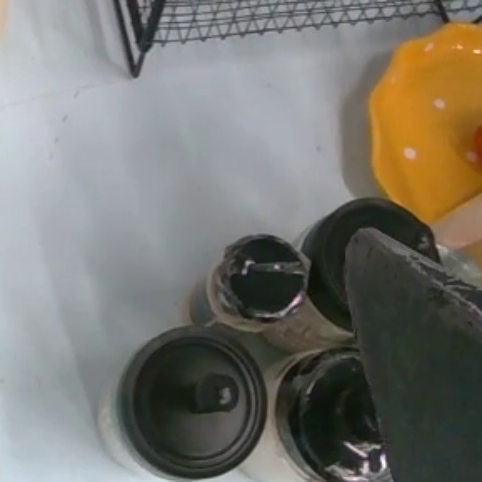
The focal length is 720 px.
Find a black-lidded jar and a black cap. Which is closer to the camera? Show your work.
Black-lidded jar: pixel (317, 329), depth ≈ 34.1 cm
Black cap: pixel (189, 387), depth ≈ 29.4 cm
Comparison: 29.4 < 34.1
Answer: black cap
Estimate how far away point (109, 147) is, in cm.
45.2
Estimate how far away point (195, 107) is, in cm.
47.2
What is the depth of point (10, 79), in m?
0.46
